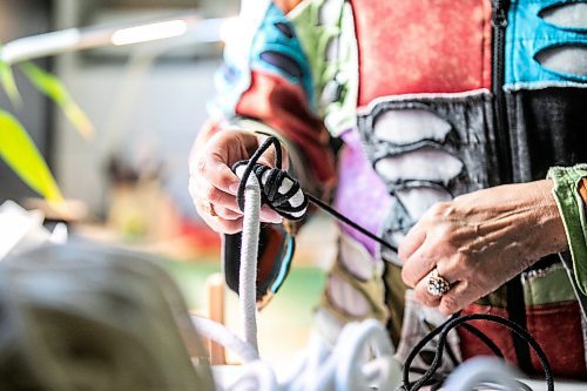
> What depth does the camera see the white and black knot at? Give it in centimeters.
Roughly 132 cm.
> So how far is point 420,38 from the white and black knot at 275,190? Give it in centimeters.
That's roughly 35 cm.
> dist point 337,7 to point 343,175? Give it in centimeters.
I get 24 cm.
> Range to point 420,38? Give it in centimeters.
I'd say 155 cm.
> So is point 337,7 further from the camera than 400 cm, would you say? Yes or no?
no
